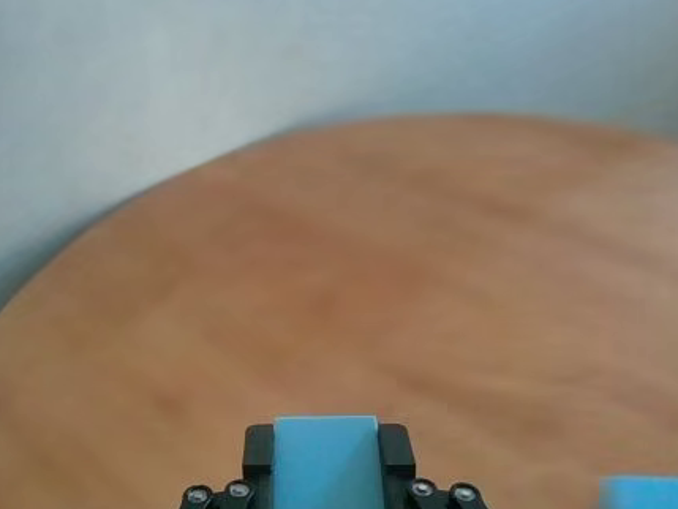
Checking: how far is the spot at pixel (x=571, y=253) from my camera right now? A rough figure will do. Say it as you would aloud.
sixteen inches
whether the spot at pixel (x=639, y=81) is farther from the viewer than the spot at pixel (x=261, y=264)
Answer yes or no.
yes
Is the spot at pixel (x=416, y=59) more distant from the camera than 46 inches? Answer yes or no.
no
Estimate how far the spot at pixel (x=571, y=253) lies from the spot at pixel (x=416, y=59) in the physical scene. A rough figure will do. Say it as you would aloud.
eleven inches
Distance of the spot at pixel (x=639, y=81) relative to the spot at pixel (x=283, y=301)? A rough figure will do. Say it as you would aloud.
twenty-eight inches
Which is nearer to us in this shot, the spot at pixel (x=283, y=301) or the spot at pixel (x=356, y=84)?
the spot at pixel (x=283, y=301)
